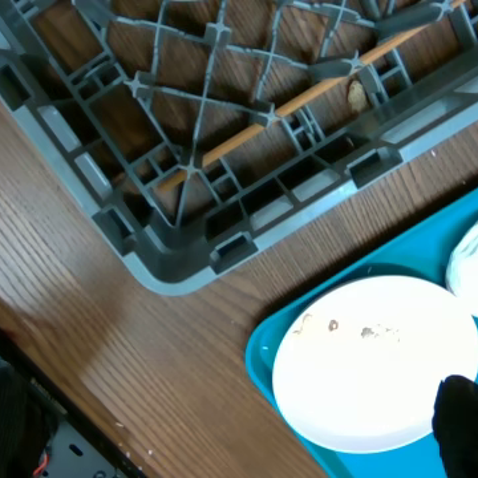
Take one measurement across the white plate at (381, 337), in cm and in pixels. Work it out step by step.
Real size: about 18.6 cm
Opposite edges: (309, 440), (437, 286)
Apparent size = sqrt((437 - 309)^2 + (440 - 286)^2) = 200 px
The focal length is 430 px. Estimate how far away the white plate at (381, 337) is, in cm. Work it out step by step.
Distance from the camera = focal length * real size / apparent size = 430 * 18.6 / 200 = 40.0 cm
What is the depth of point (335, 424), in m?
0.41
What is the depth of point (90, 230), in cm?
34.8
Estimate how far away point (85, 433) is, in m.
0.40
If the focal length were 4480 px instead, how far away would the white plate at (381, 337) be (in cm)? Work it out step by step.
Distance from the camera = focal length * real size / apparent size = 4480 * 18.6 / 200 = 416.6 cm
